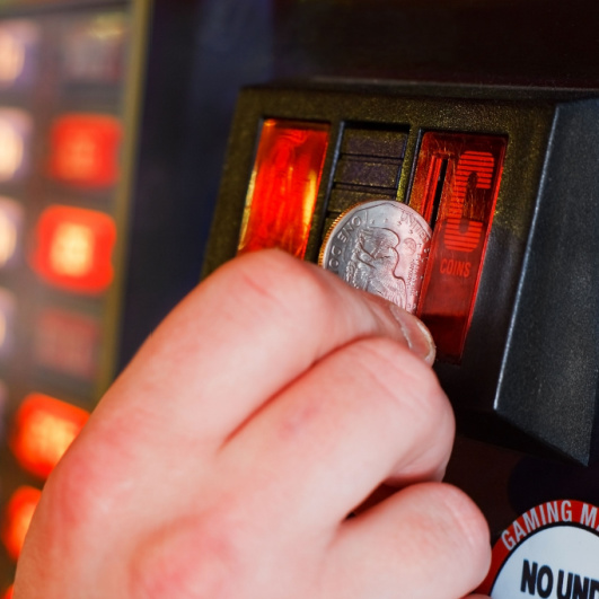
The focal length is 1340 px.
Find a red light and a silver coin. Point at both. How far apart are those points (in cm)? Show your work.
Red light: pixel (457, 228), depth ≈ 29.5 cm
Silver coin: pixel (380, 250), depth ≈ 30.0 cm
Difference across the image ≈ 1.7 cm
Depth difference = 30.0 − 29.5 = 0.5 cm
Total distance = √(difference across the image² + depth difference²) = √(1.7² + 0.5²) = 1.8 cm
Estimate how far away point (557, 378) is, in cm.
29.1
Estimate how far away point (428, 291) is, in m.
0.297
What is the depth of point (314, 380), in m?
0.255
